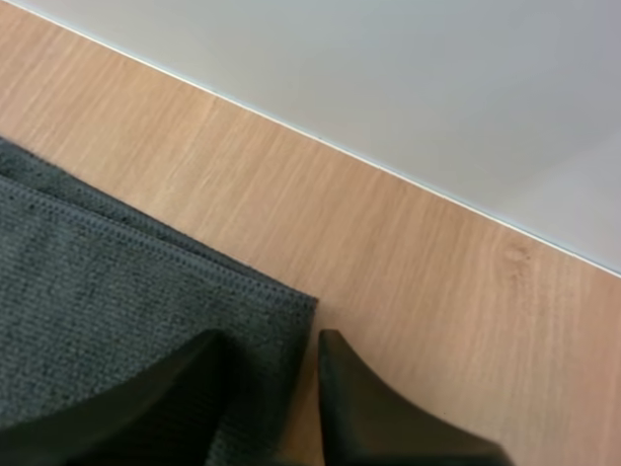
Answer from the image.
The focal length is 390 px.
pixel (24, 78) behind pixel (411, 310) (depth): 3.0 centimetres
